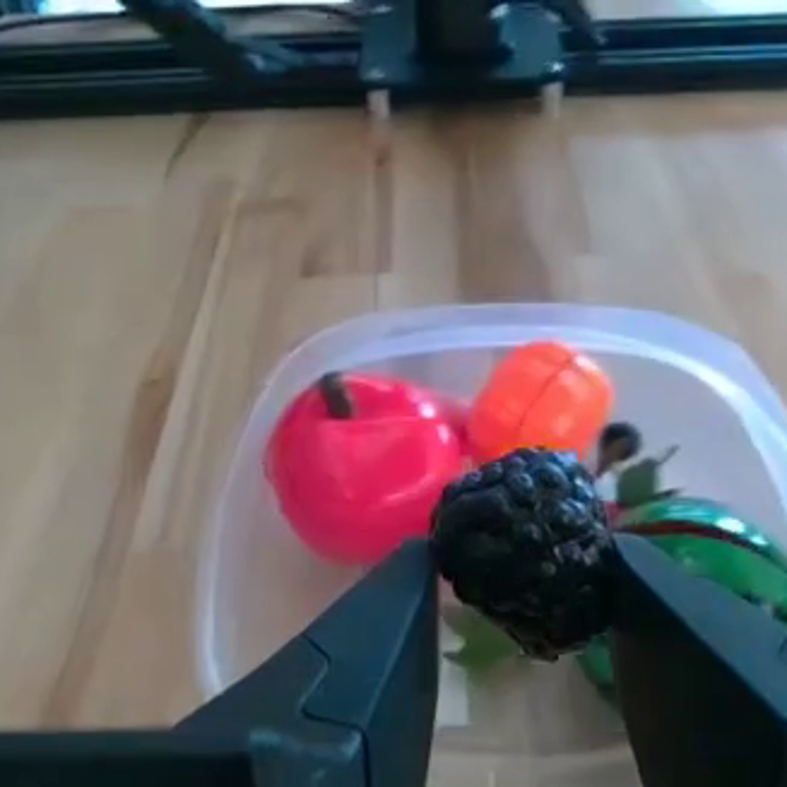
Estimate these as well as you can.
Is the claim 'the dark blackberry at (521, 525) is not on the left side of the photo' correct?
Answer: yes
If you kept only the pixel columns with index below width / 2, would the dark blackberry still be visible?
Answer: no
